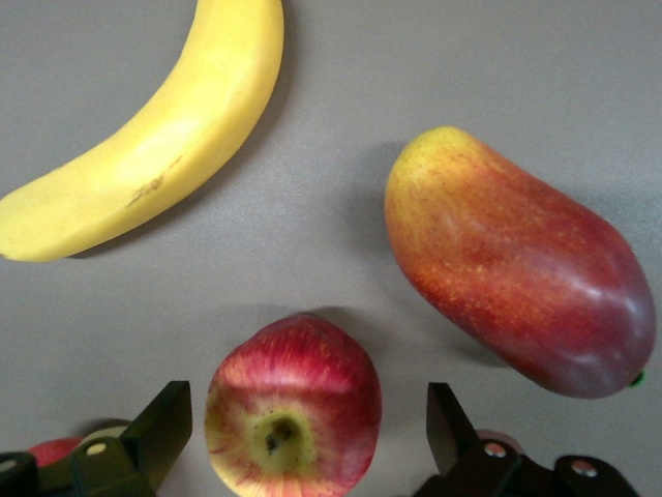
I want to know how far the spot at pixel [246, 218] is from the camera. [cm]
Its depth is about 20.2 centimeters.
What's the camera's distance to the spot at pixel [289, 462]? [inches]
Somewhere near 5.6 inches.
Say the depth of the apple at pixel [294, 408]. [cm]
Estimated at 14.0 centimeters.
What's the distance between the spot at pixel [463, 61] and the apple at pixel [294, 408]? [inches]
Roughly 6.5 inches in a straight line.
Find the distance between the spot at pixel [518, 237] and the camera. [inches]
It's 5.2 inches away.
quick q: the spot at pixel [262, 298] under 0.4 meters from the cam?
Yes.
